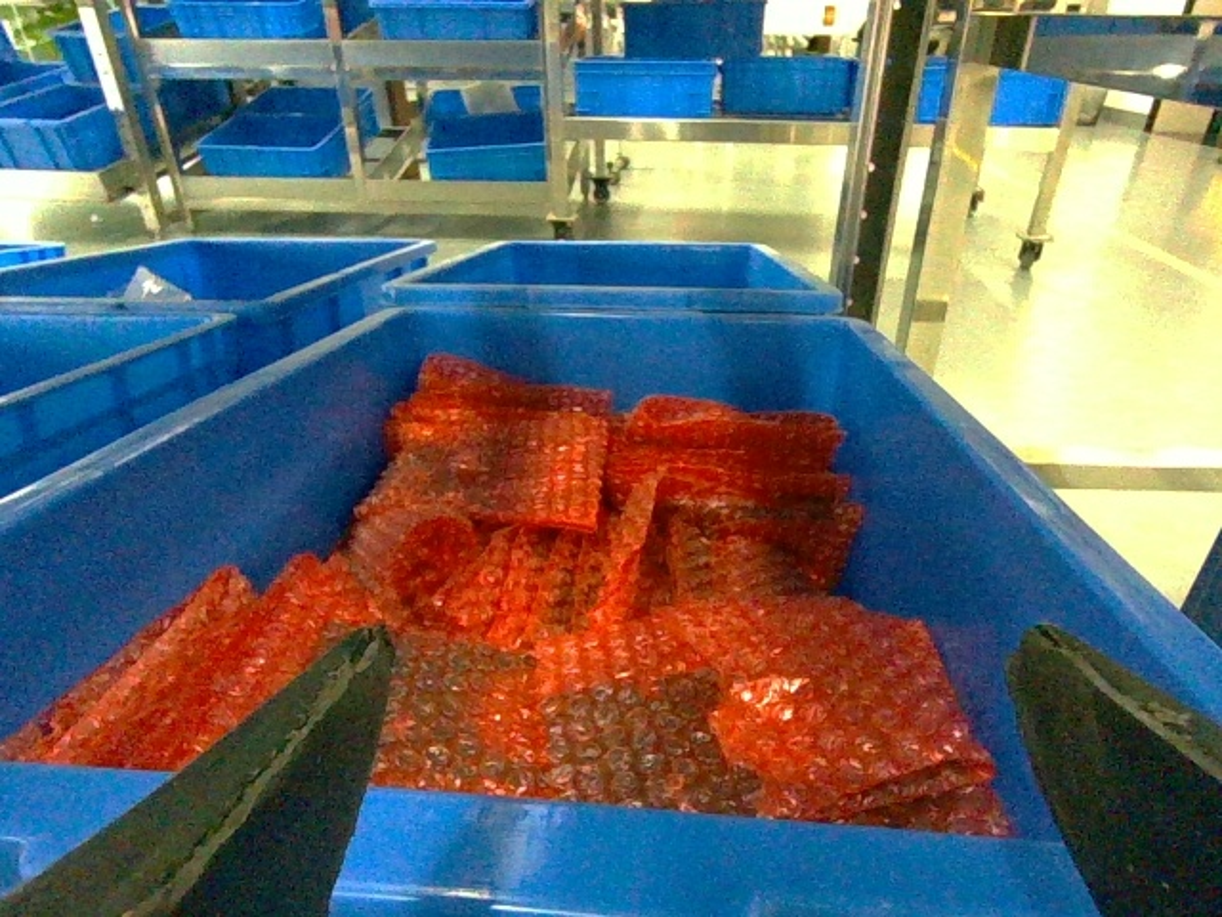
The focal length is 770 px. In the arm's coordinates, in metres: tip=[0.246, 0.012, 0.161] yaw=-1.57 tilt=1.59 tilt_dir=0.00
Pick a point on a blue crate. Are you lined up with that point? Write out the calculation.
Blue crate: pixel (955, 497)
Spot straight below the gripper: (674, 876)
Error right in the image ≈ 0.124 m
Error up in the image ≈ 0.189 m
Image right, in the arm's axes = (cos(yaw), sin(yaw)) = (cos(-1.57), sin(-1.57)) = (0.001, -1.000)
Image up, in the arm's axes = (-sin(yaw), cos(yaw)) = (1.000, 0.001)
Move = error right · image right + error up · image up = 0.124 · (0.001, -1.000) + 0.189 · (1.000, 0.001) = (0.189, -0.124) m
New position = tip + move = (0.246, 0.012) + (0.189, -0.124) = (0.435, -0.112) m
Length of the move = √(0.189² + (-0.124)²) = 0.226 m
Lined up (within 0.02 m)? 0.226 ≥ 0.02, so no
